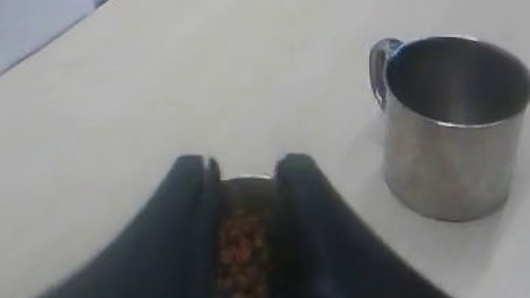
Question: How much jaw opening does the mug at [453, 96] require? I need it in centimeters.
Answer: About 7.2 cm

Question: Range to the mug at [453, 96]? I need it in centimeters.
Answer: About 42.9 cm

